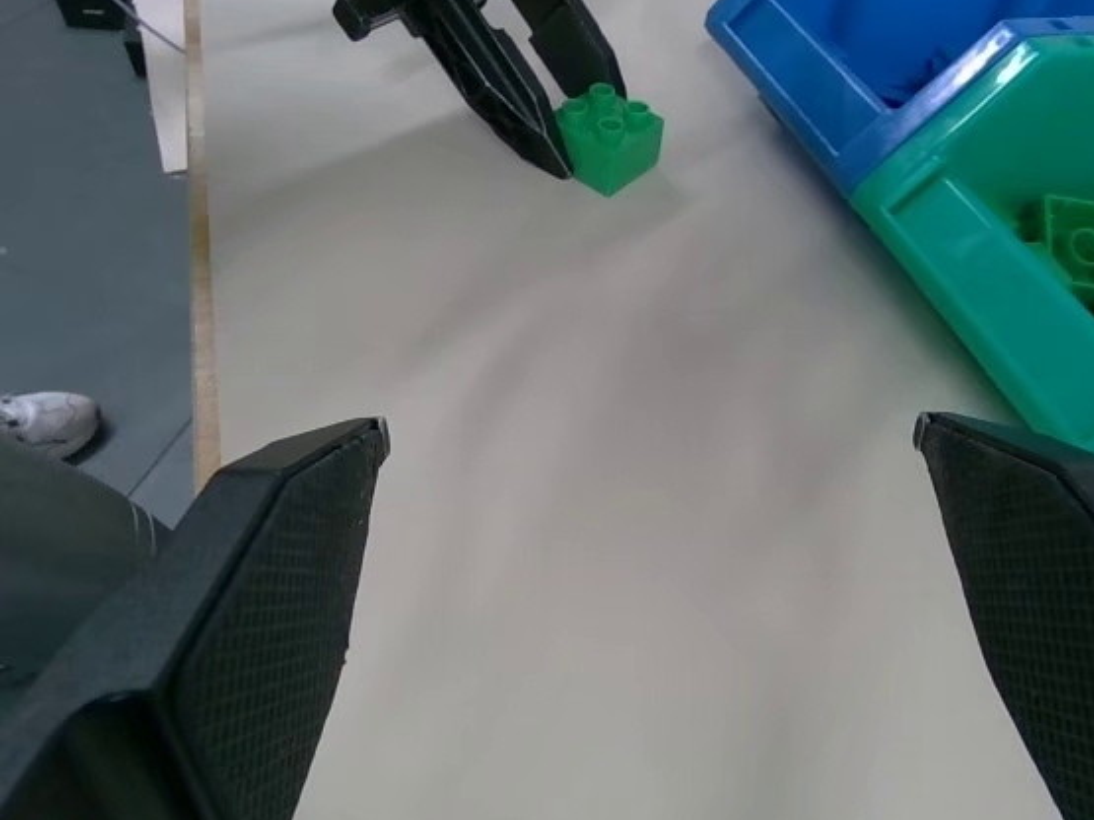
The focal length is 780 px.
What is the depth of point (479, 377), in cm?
22.1
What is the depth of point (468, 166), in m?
0.28
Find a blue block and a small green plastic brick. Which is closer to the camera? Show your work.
Blue block: pixel (864, 18), depth ≈ 32.4 cm
Small green plastic brick: pixel (612, 133), depth ≈ 26.1 cm
Depths: 26.1 < 32.4
Closer to the camera: small green plastic brick
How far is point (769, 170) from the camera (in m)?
0.30
